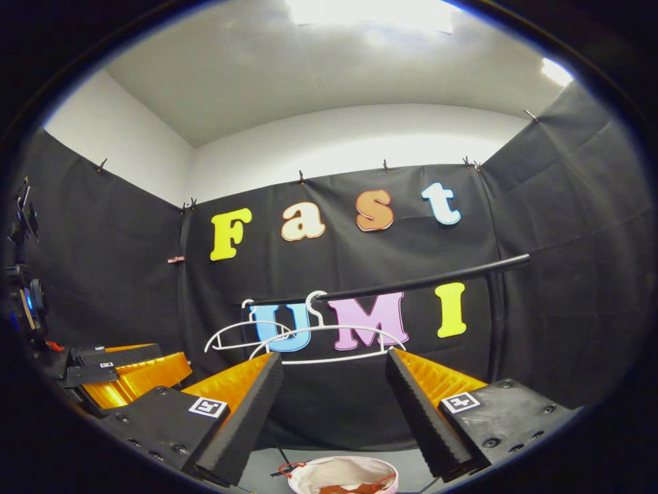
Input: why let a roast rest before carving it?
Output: Resting lets the juices settle, so less runs out when you slice it.
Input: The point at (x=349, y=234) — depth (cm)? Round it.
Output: Approximately 109 cm
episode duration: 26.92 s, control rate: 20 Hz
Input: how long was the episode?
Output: 26.92 s
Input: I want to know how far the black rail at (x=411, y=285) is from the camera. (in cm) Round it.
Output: Approximately 33 cm
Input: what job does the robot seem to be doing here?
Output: It seems to be handling clothes hangers on a rail, possibly to hang up a garment.
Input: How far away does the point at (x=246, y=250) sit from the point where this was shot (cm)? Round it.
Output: Approximately 112 cm
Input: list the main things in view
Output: gripper jaws, white hangers, black rod, colored letters, black curtains, basket
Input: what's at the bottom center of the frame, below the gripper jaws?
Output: a pale basket or bin with orange-brown cloth in it
